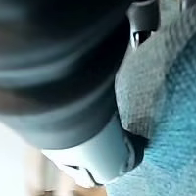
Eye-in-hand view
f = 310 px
Input: Please tell me the depth of the spot at x=165, y=86 as seen from the camera. Measure in m. Tell me briefly.
Output: 0.122 m from the camera.
Input: Let me know the depth of the spot at x=194, y=102. Measure in m. Tell me briefly.
Output: Estimated at 0.107 m.
Input: what's the real distance the spot at x=194, y=102 to the spot at x=31, y=18
Measure in m. Tell me briefly.
Output: The distance is about 0.069 m.
Input: Is the distance from the camera to the spot at x=67, y=133 smaller than the distance from the camera to the spot at x=31, y=18? (yes/no)
Output: No
Input: Camera distance of the spot at x=86, y=129? Measure in m. Tell me briefly.
Output: About 0.090 m.
Input: Checking: how far is the spot at x=53, y=62 from my camera right now? Measure in m. Tell me briefly.
Output: Close to 0.066 m.
Input: I need to know: is the spot at x=46, y=57 over 0.04 m from the camera? (yes/no)
Output: Yes
